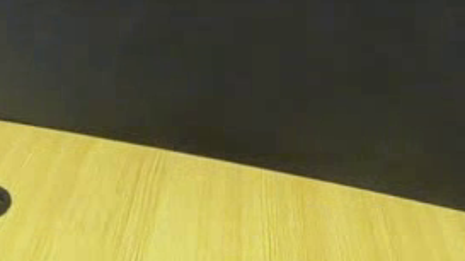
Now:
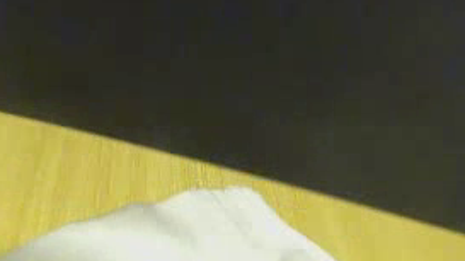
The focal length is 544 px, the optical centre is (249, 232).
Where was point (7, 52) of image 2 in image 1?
[345, 138]
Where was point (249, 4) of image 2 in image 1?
out of view
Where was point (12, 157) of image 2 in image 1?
[355, 218]
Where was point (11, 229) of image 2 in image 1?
out of view
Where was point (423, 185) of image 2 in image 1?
out of view
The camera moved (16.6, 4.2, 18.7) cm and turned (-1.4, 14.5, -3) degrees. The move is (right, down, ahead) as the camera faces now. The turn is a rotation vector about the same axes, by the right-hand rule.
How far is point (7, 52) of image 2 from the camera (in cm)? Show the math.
Match in image 1: (345, 138)
Lens distortion: too large to triangulate
Depth by eye ≈ 40.5 cm
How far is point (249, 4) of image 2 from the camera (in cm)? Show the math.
Match in image 1: out of view, so can't triangulate
Depth by eye ≈ 37.2 cm
